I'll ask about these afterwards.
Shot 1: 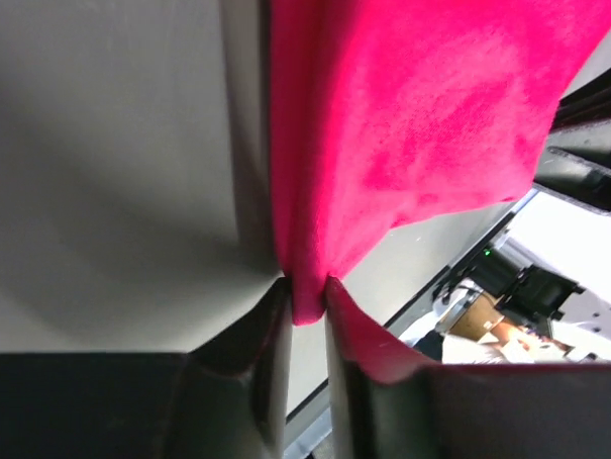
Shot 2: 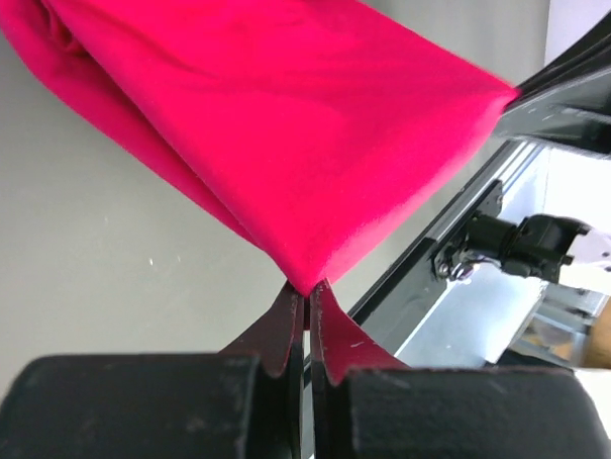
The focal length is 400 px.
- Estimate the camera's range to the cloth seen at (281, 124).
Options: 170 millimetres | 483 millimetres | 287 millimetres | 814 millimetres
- 170 millimetres
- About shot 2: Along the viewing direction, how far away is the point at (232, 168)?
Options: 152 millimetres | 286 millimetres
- 152 millimetres
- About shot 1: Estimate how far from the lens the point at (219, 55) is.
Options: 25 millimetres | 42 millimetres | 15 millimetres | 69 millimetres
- 69 millimetres
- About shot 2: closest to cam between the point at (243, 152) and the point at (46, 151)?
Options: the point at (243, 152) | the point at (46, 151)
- the point at (243, 152)
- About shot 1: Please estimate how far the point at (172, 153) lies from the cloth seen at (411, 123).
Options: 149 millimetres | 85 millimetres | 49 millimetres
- 85 millimetres
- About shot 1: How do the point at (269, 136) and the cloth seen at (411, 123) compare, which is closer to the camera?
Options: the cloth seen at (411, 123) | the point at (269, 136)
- the point at (269, 136)
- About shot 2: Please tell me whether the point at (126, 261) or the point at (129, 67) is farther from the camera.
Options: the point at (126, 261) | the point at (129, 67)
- the point at (126, 261)
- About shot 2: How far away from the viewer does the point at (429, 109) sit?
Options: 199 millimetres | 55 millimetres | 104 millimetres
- 199 millimetres
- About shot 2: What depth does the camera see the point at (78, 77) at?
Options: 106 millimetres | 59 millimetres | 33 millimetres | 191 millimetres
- 191 millimetres
